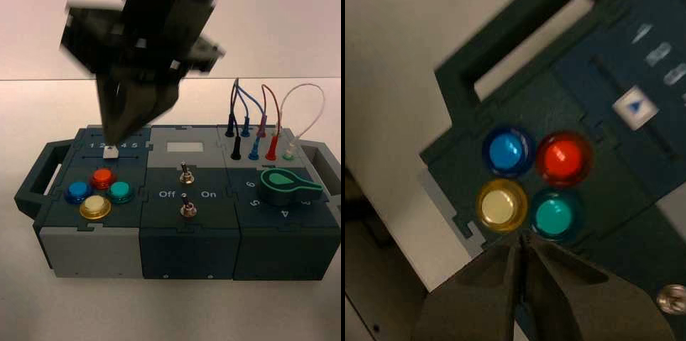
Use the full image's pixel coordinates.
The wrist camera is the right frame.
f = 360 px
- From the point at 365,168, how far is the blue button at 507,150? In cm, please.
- About 12.2 cm
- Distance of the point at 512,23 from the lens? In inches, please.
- About 9.0 in
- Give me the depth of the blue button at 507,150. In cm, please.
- About 21.4 cm
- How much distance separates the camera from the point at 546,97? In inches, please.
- About 8.5 in
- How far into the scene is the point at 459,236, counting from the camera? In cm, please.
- About 23.2 cm
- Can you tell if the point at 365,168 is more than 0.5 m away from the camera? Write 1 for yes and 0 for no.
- 0
